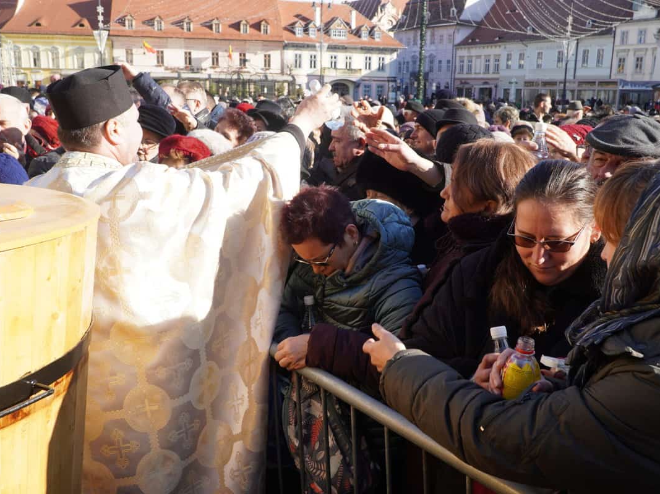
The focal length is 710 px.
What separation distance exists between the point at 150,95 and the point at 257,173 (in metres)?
3.97

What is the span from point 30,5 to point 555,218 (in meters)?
73.9

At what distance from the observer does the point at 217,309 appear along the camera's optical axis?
8.57 feet

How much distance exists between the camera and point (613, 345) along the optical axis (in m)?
1.45

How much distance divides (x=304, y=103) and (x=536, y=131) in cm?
196

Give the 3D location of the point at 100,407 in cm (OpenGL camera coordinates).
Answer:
(-79, -55, -246)

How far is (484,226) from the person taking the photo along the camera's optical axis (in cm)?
255

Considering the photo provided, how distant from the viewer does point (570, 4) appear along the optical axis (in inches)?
2096

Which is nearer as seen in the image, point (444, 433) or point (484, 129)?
point (444, 433)

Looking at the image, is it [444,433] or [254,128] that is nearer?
[444,433]

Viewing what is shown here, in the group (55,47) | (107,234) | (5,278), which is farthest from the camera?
(55,47)

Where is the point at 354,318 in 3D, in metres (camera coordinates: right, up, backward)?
(0.10, -0.28, -2.82)

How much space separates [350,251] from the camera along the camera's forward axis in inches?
111

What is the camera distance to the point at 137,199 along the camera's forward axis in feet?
7.87

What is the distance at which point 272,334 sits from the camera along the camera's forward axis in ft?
9.04

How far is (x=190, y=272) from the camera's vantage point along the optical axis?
249 cm

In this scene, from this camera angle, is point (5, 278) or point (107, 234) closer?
point (5, 278)

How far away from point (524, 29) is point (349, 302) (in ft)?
209

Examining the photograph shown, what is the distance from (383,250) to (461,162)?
462mm

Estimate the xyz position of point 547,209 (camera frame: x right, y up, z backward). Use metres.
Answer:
(0.67, 0.12, -2.17)

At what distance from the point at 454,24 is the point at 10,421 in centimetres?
7174

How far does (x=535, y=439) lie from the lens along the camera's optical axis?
5.01 feet

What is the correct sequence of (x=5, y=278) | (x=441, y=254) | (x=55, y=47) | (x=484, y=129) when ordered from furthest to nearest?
(x=55, y=47) → (x=484, y=129) → (x=441, y=254) → (x=5, y=278)
